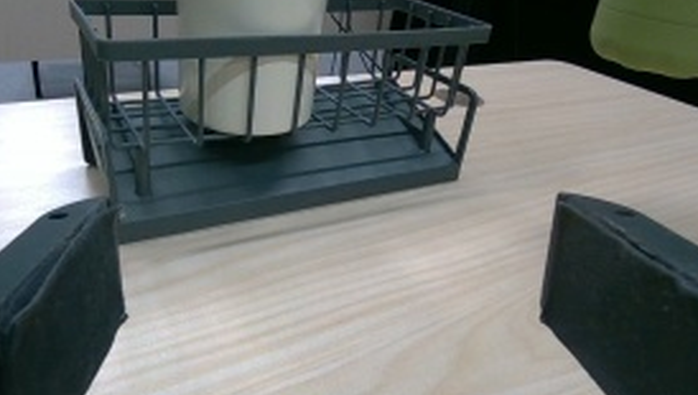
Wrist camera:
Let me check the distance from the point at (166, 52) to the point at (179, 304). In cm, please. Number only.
11.3
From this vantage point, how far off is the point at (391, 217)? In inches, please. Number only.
13.2
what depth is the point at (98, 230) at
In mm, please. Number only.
85
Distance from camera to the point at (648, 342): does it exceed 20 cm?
no
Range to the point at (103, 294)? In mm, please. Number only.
88
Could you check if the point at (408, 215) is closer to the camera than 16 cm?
no
